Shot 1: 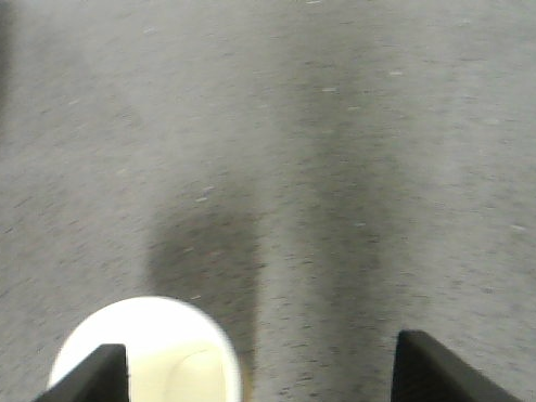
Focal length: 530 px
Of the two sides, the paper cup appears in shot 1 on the left.
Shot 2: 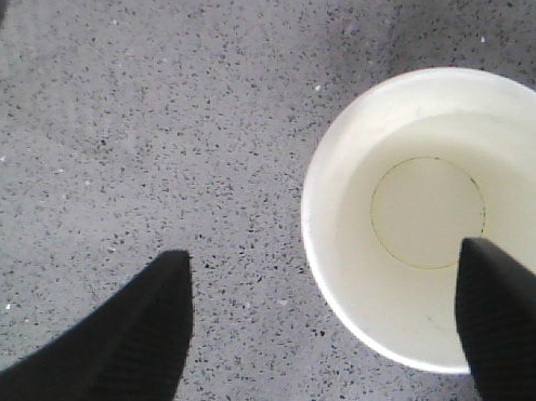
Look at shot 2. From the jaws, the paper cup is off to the right as seen in the photo.
